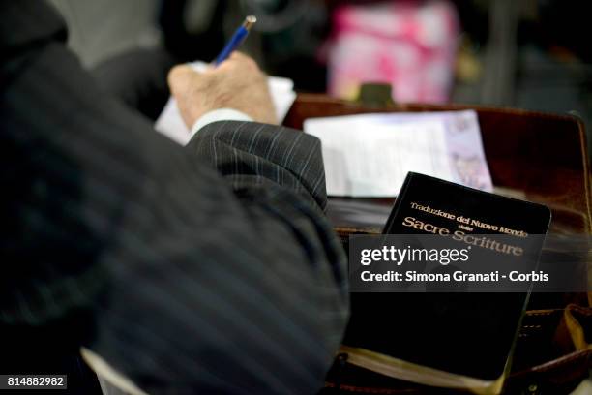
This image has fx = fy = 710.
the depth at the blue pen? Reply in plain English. The scene depth at the blue pen is 0.792m.
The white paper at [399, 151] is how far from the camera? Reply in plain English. The distance between the lens and the white paper at [399, 151] is 0.770m.
